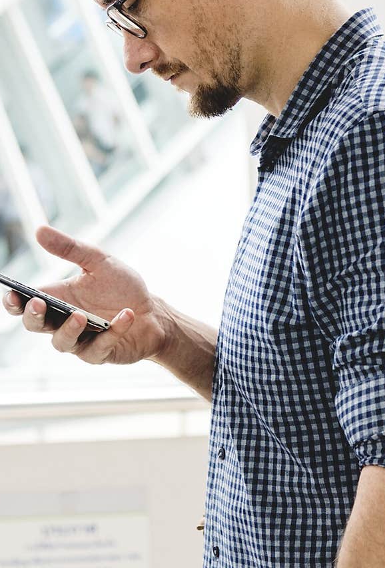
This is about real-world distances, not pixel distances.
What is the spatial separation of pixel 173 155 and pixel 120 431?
18.9ft

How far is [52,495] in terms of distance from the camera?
8.58 ft

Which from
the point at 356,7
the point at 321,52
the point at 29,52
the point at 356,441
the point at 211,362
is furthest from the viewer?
the point at 29,52

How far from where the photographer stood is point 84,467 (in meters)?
2.61

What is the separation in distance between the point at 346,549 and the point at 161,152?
7387 mm

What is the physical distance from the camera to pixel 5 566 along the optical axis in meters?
2.60

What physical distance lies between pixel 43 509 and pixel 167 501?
0.39 metres

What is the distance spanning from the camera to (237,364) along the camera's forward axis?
109cm

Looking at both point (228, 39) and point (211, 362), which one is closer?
point (228, 39)

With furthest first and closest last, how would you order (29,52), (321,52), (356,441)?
(29,52), (321,52), (356,441)

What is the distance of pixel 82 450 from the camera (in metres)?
2.61

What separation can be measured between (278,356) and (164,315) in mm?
499

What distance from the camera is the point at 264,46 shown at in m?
1.12

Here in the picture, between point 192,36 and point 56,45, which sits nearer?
point 192,36

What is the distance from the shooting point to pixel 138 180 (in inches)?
307

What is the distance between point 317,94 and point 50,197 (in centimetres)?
613

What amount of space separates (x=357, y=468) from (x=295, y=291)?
9.4 inches

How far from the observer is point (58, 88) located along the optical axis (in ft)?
23.4

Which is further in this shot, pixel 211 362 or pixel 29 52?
pixel 29 52

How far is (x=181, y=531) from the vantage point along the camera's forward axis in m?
2.62

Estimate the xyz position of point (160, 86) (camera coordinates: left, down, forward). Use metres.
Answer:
(0.32, -2.01, 8.20)

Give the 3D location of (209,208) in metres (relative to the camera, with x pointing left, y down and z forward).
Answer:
(-0.15, -0.68, 7.29)

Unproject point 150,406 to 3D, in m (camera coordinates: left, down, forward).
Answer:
(0.14, 0.39, 2.63)
